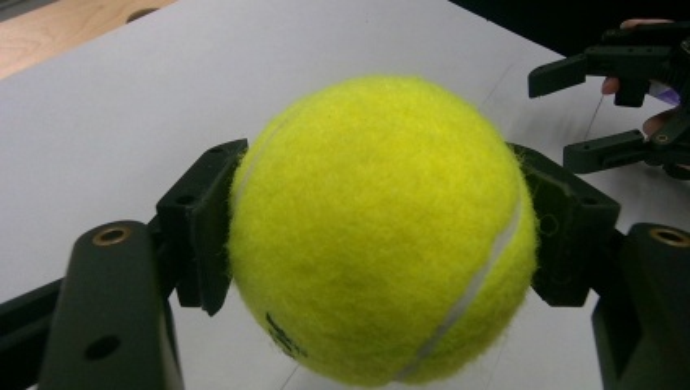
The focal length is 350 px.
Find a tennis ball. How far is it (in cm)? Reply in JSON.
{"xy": [381, 249], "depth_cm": 4.8}
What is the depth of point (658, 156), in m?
0.21
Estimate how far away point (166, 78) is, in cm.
28.6
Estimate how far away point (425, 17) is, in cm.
39.6
